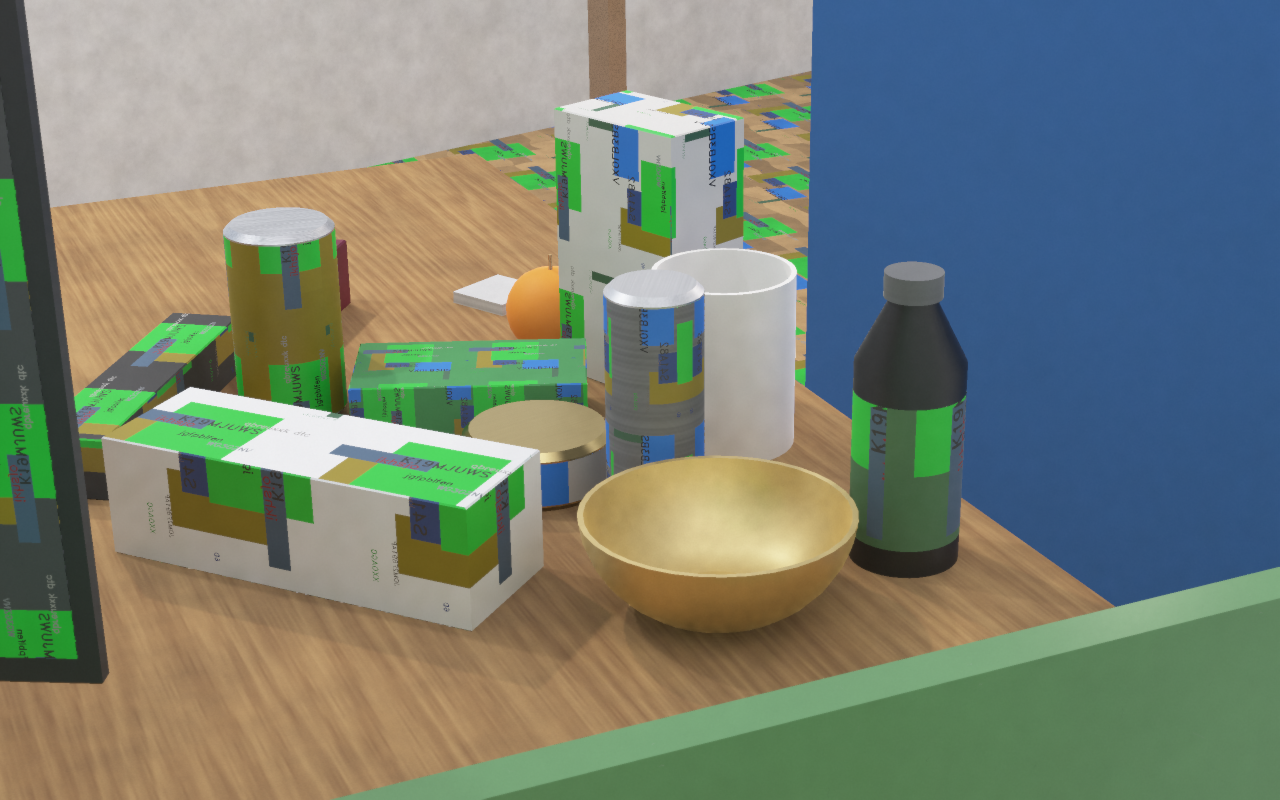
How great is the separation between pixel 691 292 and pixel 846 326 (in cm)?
91.3

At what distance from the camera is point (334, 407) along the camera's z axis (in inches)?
48.92

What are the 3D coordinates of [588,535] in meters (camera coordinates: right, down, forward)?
(-0.025, 0.065, 0.981)

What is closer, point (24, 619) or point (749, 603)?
point (24, 619)

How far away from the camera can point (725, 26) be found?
531.7 centimetres

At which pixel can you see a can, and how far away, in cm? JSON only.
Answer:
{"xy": [653, 368], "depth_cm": 105.7}

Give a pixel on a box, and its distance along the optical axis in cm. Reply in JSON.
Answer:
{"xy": [328, 505], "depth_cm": 100.8}

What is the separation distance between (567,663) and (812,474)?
0.551 feet

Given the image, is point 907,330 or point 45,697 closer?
point 45,697

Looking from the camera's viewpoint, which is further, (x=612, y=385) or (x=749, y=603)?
(x=612, y=385)

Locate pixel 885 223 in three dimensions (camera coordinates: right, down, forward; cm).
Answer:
(22.3, -16.0, 185.1)

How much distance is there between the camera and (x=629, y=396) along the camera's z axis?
106.6cm

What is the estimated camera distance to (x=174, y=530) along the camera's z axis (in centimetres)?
105.9

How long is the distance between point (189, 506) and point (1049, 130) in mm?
818

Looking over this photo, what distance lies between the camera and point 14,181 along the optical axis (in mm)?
732

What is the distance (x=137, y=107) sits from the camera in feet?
14.154

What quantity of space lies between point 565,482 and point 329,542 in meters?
0.154

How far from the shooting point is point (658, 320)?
1.047 m

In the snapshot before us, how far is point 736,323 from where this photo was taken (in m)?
1.143
